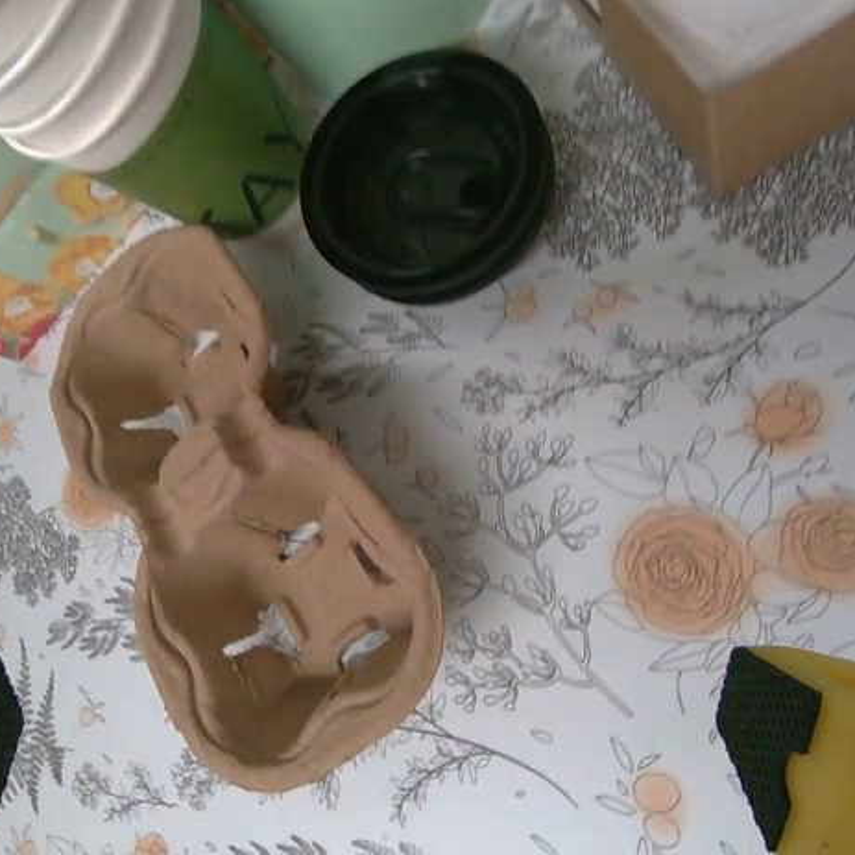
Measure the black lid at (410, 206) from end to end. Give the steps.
Actual size ≈ 8.9 cm
Edges: (359, 283), (503, 67)
Apparent size = √((503 − 359)² + (283 − 67)²) = 260 px
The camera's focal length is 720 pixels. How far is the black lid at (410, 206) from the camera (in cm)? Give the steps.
Distance from the camera = focal length × actual size ÷ apparent size = 720 × 8.9 ÷ 260 = 24.6 cm
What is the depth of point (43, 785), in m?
0.324
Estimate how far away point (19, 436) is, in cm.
38.1
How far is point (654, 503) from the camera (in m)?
0.228
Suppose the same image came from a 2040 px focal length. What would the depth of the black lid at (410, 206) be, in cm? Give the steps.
Distance from the camera = focal length × actual size ÷ apparent size = 2040 × 8.9 ÷ 260 = 69.8 cm
